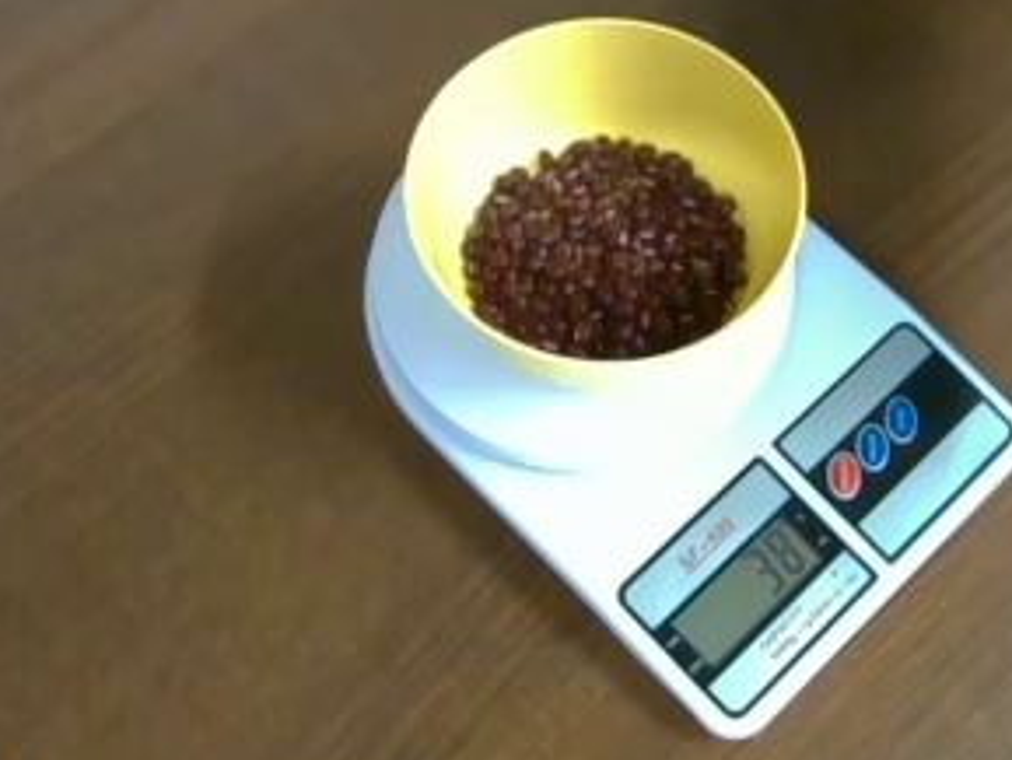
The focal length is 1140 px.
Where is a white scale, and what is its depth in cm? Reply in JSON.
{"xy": [737, 523], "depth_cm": 37.1}
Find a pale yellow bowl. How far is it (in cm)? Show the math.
Pixel: (628, 78)
Edge pixels: (403, 197), (802, 209)
Span in the image = √((802 − 403)² + (209 − 197)²) = 399 px
Real span ≈ 12.1 cm
Depth = focal length × real span ÷ span in the image = 1140 × 12.1 ÷ 399 = 34.6 cm
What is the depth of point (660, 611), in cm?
36.2
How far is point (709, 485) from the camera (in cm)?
37.4
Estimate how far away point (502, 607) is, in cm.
38.4
